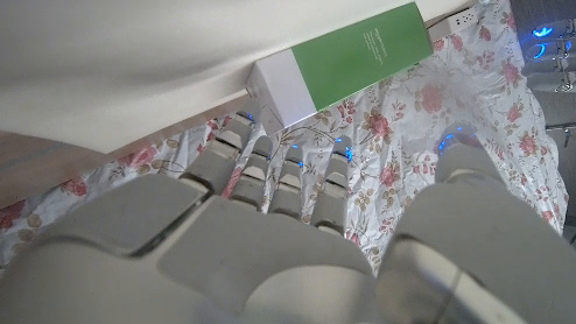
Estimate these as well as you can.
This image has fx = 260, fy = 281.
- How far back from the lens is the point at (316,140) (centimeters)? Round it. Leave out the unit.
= 63
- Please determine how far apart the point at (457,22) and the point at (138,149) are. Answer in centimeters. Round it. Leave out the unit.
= 94
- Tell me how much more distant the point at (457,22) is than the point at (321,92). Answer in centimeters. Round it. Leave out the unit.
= 52
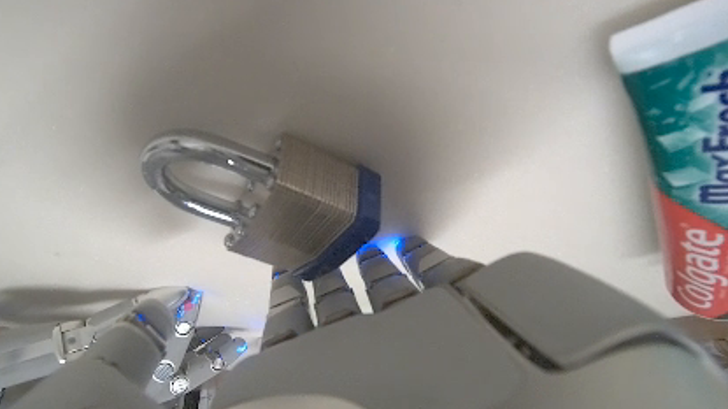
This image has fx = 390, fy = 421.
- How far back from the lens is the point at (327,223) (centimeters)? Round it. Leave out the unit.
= 12
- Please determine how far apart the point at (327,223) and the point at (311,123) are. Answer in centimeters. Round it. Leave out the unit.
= 3
